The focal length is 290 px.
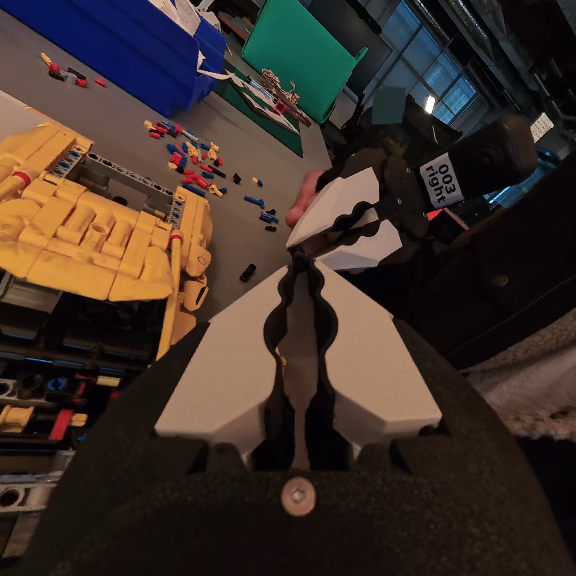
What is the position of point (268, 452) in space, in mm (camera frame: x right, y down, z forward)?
(-11, 100, 178)

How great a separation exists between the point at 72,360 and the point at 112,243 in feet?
0.17

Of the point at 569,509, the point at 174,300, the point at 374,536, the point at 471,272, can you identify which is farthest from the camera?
the point at 471,272

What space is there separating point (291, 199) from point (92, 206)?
38.1cm

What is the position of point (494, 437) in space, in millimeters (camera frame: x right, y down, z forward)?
(44, 32, 60)

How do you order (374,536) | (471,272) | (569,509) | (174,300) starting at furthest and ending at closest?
(471,272) > (569,509) > (174,300) > (374,536)

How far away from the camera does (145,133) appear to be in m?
0.35

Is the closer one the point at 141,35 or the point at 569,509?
the point at 569,509

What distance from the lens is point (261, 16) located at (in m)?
1.09

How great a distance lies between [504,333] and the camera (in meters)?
0.28

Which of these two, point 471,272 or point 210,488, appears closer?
point 210,488

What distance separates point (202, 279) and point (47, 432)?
104 millimetres

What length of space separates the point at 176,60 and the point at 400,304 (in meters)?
0.41

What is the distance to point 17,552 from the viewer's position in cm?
10.1

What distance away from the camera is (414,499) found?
48 millimetres

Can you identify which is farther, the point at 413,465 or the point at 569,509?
the point at 569,509

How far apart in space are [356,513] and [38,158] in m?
0.22

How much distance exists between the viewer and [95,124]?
305 millimetres

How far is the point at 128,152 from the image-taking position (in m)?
0.31

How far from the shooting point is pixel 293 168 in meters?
0.62

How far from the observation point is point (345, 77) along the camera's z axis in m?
1.19

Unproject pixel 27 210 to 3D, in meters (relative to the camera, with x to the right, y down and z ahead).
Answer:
(-0.100, -0.030, 0.121)
